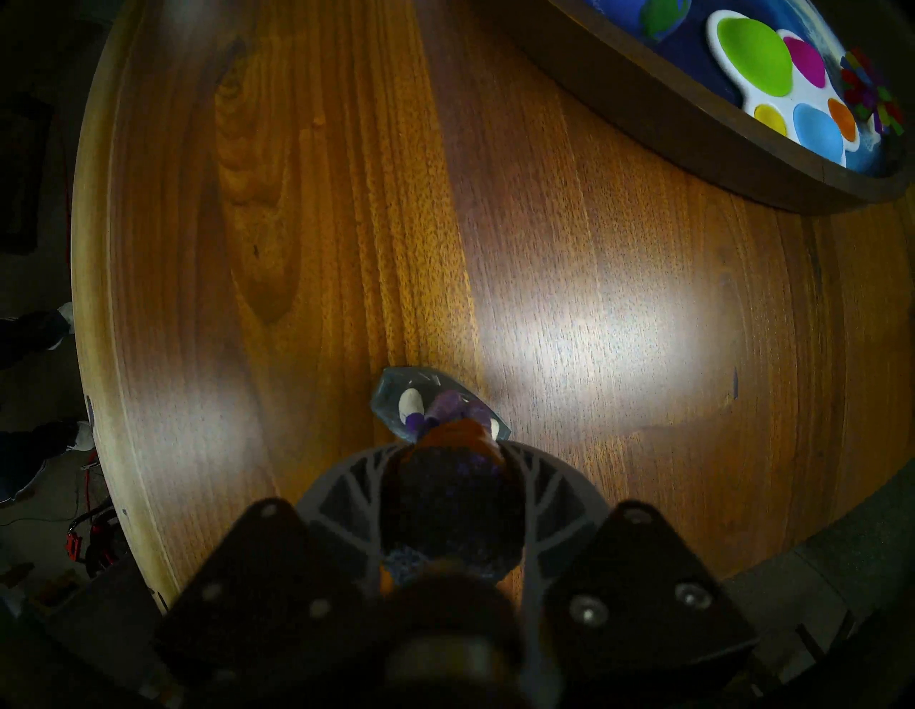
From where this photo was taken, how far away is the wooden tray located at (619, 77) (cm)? 13.6cm
